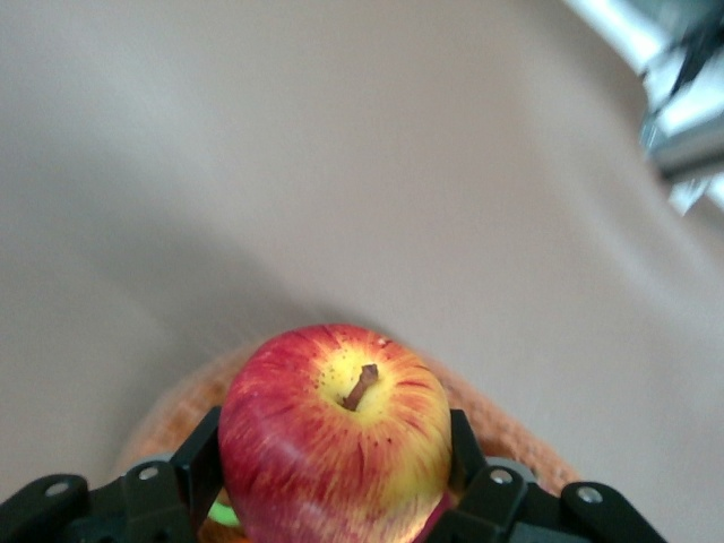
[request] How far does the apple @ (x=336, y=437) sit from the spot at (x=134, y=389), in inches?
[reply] 9.4 in
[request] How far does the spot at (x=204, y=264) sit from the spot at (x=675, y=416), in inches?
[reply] 15.3 in
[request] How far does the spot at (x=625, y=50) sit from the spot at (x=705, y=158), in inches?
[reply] 4.6 in
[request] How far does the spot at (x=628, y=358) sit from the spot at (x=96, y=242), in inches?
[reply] 16.1 in
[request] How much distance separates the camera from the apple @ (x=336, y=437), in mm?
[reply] 112 mm
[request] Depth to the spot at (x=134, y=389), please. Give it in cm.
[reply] 29.6 cm
